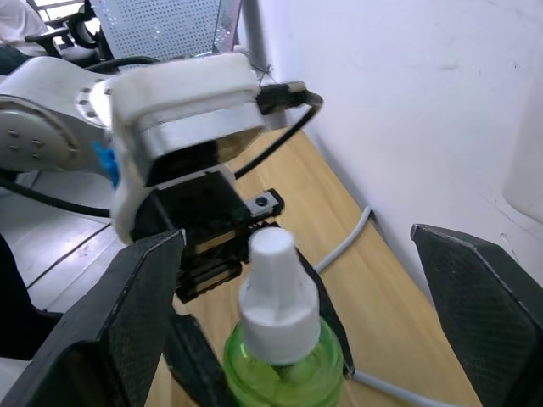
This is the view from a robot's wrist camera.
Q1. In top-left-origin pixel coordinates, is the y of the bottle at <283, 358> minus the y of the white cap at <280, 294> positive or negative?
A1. Positive.

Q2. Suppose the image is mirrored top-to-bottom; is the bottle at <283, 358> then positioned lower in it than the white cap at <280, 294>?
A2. No.

